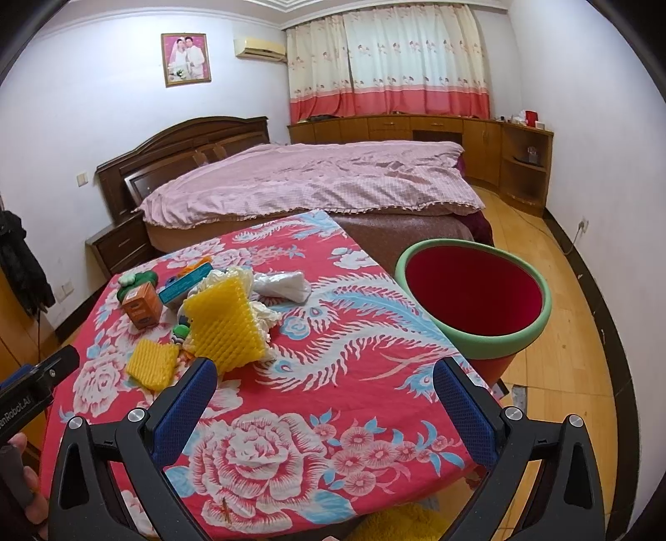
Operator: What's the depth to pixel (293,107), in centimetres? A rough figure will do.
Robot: ~296 centimetres
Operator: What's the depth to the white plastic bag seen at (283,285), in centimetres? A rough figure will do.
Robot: ~31 centimetres
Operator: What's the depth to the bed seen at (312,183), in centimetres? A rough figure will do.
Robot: ~94 centimetres
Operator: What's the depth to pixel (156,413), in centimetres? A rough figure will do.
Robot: ~6 centimetres
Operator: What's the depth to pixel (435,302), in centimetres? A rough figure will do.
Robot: ~48 centimetres
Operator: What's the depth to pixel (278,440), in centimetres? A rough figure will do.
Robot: ~18 centimetres
